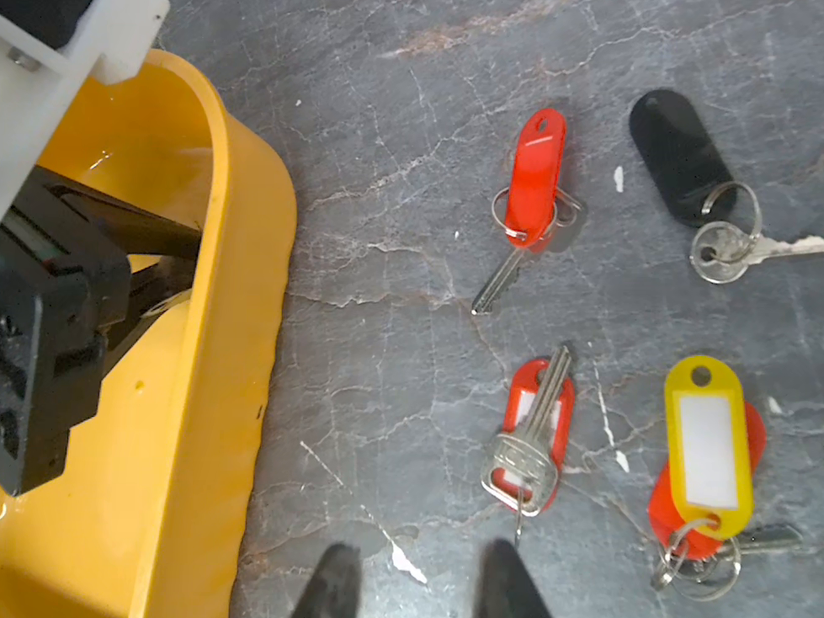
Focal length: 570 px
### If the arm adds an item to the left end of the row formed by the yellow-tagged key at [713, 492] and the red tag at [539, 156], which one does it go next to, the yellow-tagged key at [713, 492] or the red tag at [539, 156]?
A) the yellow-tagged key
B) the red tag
B

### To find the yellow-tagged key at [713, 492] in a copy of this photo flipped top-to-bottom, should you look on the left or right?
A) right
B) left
A

